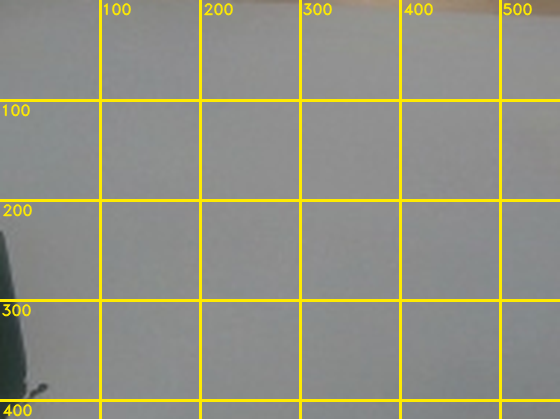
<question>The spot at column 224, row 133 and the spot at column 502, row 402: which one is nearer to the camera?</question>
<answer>The spot at column 502, row 402.</answer>
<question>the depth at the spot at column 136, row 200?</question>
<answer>About 29.6 centimetres.</answer>
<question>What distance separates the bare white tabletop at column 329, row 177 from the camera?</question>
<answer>About 29.2 centimetres.</answer>
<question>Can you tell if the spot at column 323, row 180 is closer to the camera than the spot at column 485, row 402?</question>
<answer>No.</answer>
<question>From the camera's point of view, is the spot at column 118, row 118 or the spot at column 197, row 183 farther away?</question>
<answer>The spot at column 118, row 118.</answer>
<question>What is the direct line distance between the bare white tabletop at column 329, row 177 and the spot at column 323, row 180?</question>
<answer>About 0.3 centimetres.</answer>
